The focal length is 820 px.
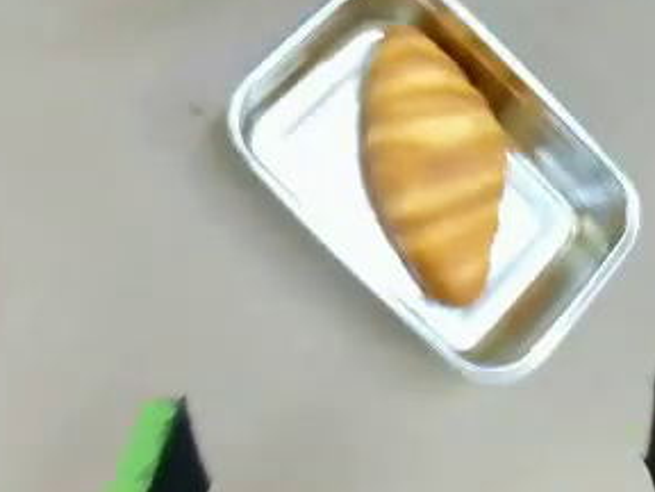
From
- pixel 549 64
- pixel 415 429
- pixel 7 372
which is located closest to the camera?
pixel 7 372

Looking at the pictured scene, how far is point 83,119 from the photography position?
404 millimetres

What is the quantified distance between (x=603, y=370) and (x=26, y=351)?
0.303 m

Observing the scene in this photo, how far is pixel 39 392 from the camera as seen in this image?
39.0 centimetres

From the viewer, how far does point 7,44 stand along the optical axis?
401mm

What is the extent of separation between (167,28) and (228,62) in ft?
0.123

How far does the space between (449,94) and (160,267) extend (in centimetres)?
16.5

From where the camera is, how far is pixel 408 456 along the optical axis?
1.357ft

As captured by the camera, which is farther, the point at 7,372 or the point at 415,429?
the point at 415,429

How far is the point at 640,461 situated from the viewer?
16.99 inches

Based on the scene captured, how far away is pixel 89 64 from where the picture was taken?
1.335ft

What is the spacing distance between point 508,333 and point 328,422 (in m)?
0.102

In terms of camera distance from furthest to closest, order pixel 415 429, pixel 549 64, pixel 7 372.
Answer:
pixel 549 64 → pixel 415 429 → pixel 7 372

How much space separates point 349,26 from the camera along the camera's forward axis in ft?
1.367

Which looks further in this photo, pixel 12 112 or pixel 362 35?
pixel 362 35

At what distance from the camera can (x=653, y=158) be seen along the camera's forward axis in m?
0.451

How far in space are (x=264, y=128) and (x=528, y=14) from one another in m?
0.165

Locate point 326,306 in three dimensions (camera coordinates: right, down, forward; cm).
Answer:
(-0.1, 3.0, 41.5)

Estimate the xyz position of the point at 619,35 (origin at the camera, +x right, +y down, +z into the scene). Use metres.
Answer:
(0.172, -0.123, 0.454)

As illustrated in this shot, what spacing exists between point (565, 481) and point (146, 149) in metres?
0.281

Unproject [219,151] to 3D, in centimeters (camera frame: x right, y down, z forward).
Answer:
(-5.5, -4.7, 41.3)

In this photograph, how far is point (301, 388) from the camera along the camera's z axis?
1.342 ft
